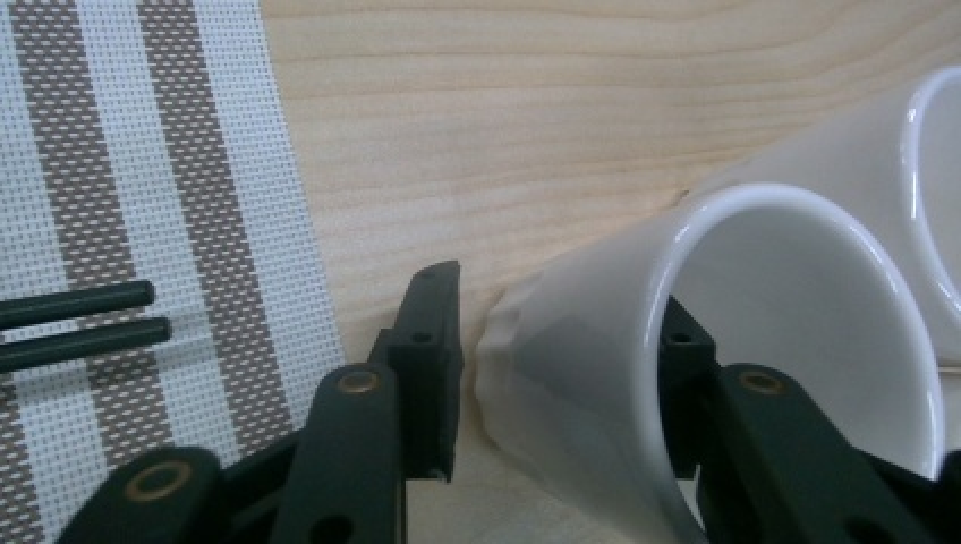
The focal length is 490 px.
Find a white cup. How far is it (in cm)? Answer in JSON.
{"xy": [776, 268], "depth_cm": 9.5}
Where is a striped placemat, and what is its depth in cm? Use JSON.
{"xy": [150, 196], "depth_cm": 10.6}
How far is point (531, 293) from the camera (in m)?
0.107
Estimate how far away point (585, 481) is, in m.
0.079
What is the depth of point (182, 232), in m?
0.107
